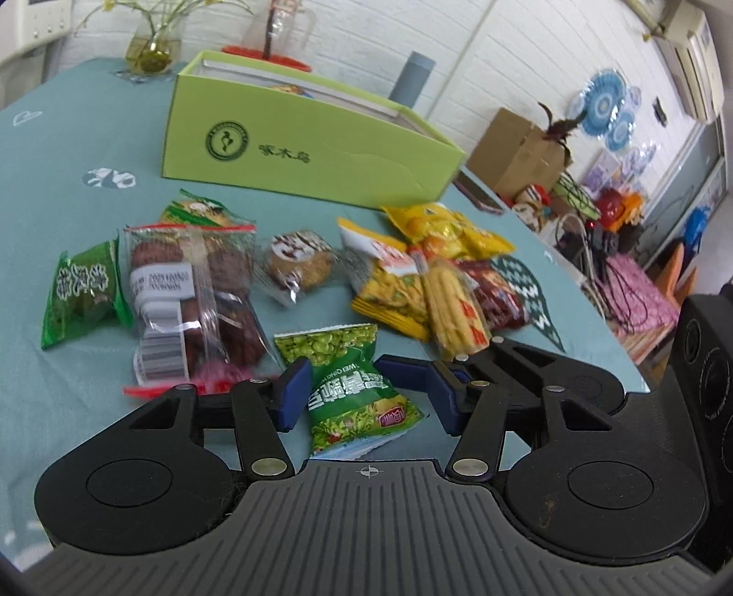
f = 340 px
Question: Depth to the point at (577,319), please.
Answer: Looks like 40.1 cm.

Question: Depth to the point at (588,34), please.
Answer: Looks like 73.4 cm.

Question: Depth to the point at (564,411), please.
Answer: Looks like 8.4 cm.

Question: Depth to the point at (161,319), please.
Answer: Looks like 12.5 cm.

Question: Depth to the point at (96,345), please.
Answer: Looks like 12.5 cm.

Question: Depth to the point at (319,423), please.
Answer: Looks like 14.4 cm.

